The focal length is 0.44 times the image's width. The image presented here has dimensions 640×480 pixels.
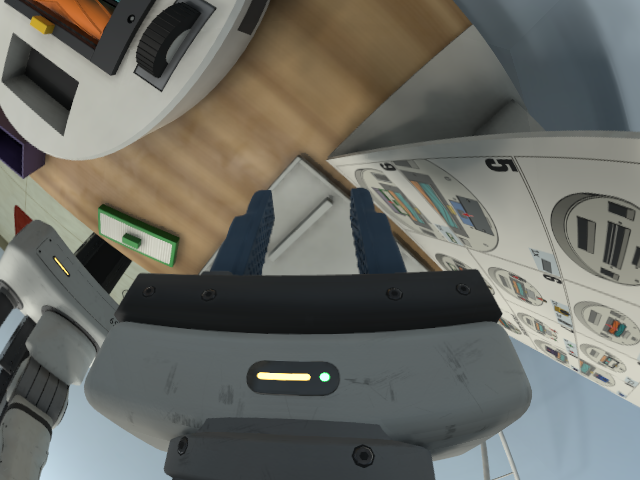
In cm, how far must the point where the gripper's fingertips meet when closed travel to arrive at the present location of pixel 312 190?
10.8

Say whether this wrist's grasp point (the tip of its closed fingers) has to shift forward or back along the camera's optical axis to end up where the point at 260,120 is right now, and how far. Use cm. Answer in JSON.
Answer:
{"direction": "forward", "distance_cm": 7.0}

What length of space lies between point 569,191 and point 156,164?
32.5cm

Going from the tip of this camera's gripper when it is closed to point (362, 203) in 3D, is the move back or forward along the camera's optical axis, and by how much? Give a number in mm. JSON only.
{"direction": "back", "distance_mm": 23}

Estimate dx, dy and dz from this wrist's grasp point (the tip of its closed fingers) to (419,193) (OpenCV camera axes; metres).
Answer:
(0.072, -0.010, 0.018)

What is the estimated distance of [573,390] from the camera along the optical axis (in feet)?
1.970

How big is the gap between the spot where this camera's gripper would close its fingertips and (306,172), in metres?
0.103

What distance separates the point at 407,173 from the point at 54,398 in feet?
2.009

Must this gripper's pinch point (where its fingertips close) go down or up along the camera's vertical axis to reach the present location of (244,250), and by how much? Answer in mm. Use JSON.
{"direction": "down", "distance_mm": 26}

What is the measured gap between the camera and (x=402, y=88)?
212mm

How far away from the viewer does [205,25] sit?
12.8 cm

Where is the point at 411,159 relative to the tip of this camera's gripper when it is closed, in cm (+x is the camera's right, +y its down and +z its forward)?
(5.6, -2.4, -1.6)

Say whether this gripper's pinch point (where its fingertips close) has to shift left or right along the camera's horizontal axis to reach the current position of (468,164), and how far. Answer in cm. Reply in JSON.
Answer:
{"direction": "right", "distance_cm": 7.3}

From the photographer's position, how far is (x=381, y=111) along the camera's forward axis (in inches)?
8.85

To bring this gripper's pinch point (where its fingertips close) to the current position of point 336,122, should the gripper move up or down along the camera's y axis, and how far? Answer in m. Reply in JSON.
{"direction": "up", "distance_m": 0.083}

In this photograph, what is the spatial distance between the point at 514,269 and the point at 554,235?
0.252ft

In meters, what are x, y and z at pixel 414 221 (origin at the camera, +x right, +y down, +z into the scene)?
(0.084, -0.016, 0.240)

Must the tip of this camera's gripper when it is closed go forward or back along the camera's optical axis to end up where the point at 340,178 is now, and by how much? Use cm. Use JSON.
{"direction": "forward", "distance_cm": 10.4}

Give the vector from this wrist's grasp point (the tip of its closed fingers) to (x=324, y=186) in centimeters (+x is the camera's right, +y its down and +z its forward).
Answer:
(0.9, -3.0, 10.2)

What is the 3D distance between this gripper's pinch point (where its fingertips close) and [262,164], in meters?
0.119
